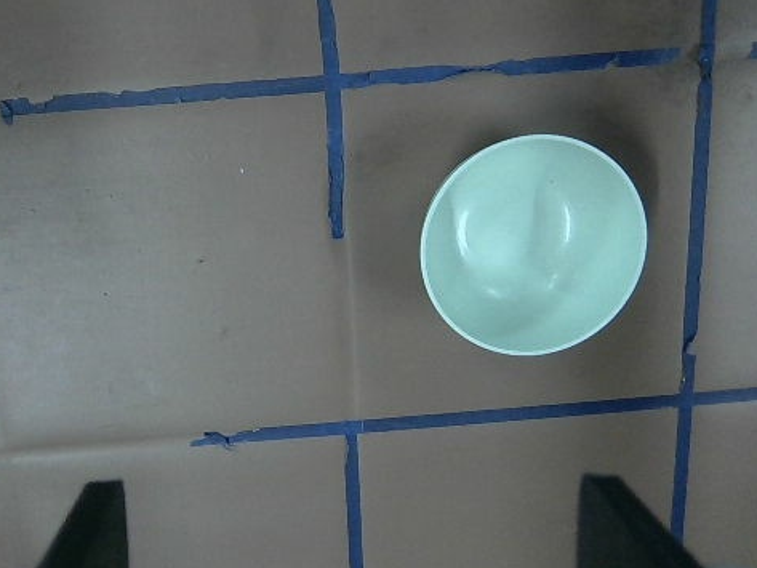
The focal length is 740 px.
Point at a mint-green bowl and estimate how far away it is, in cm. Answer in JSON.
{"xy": [533, 234], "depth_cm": 49.0}
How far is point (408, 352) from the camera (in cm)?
51.1
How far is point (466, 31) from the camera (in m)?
0.46
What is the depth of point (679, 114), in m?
0.48
